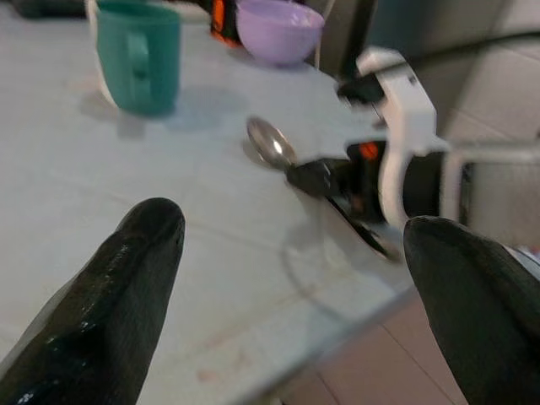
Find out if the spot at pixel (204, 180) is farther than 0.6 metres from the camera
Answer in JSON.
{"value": false}
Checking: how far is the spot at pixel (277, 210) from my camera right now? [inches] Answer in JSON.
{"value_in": 10.9}
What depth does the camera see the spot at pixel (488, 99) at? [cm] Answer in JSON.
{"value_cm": 84.6}
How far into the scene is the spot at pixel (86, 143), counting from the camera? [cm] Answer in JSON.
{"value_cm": 30.1}
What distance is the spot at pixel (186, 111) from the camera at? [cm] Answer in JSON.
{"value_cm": 38.2}
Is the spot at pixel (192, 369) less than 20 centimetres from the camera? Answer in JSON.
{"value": true}
